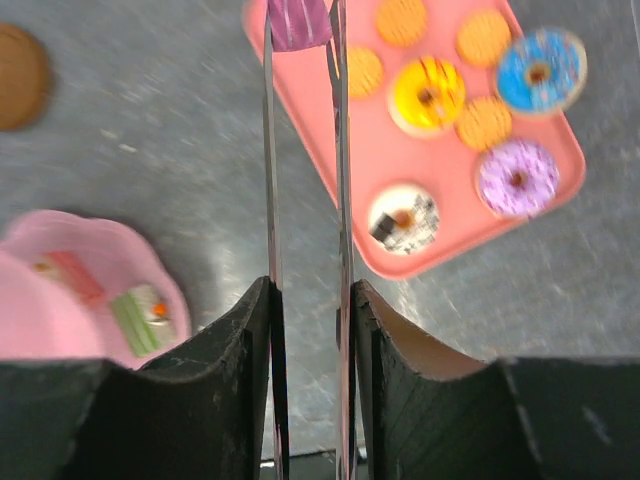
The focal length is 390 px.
> A scanner reads this picture one horizontal line at a time, beginning with the bottom line. Which of the blue donut @ (541,75) or the purple donut @ (518,175) does it reach first?
The purple donut
> Which horizontal direction in the camera image points from the purple donut @ (518,175) toward the white chocolate donut @ (403,214): right or left?
Left
> If the white chocolate donut @ (403,214) slid into the blue donut @ (541,75), which way would the blue donut @ (541,75) get knocked from the camera's view, right or left?
Right
> A hand reaching in from which edge of the photo is more likely to knock the blue donut @ (541,75), left or right?
Right
